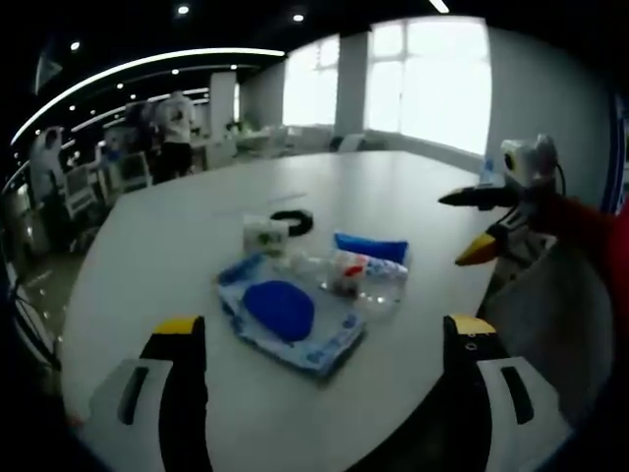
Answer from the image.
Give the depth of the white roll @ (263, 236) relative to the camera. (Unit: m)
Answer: 0.351m.
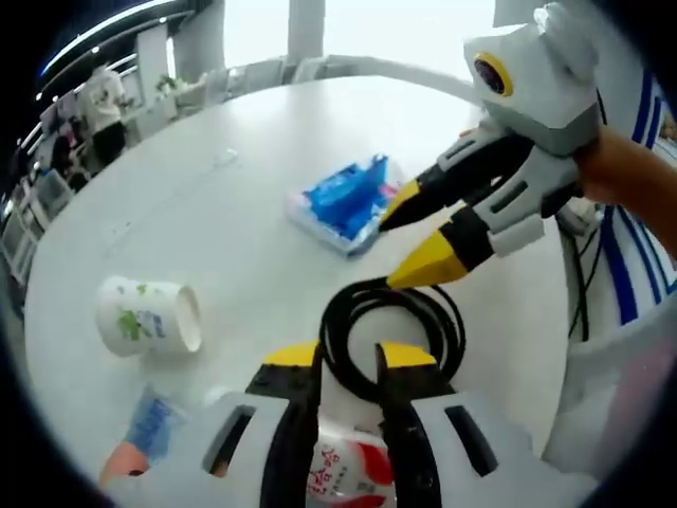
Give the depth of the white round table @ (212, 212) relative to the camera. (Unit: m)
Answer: 0.251m.
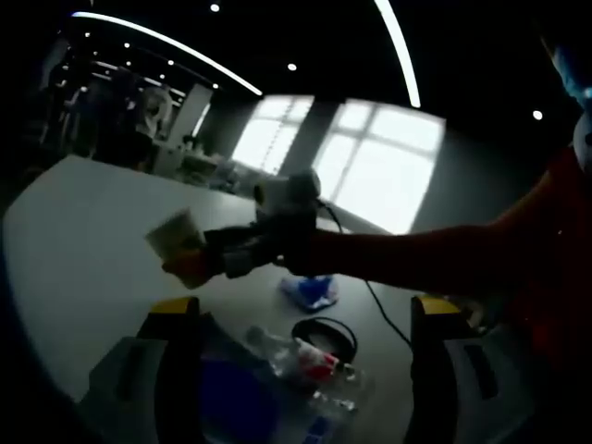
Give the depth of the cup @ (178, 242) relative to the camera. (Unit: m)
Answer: 0.167m.
